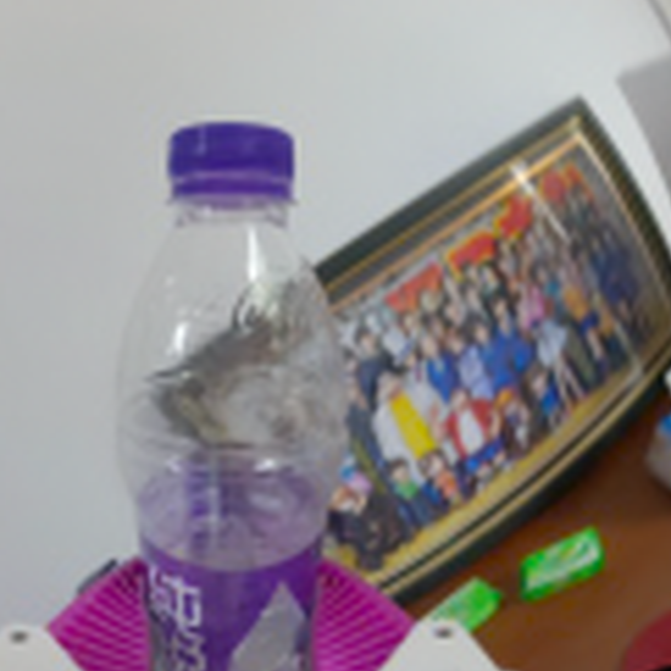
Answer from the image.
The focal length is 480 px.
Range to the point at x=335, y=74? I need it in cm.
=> 48.6 centimeters
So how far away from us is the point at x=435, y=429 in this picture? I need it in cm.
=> 46.8 centimeters
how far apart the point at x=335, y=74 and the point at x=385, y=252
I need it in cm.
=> 21.6 centimeters
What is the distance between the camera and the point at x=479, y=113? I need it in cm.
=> 52.3 centimeters
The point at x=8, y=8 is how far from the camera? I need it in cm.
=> 39.4 centimeters
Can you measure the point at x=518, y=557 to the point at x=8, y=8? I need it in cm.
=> 86.8 centimeters
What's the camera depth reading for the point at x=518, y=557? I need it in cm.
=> 43.7 centimeters
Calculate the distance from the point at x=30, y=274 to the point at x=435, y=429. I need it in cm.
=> 45.2 centimeters
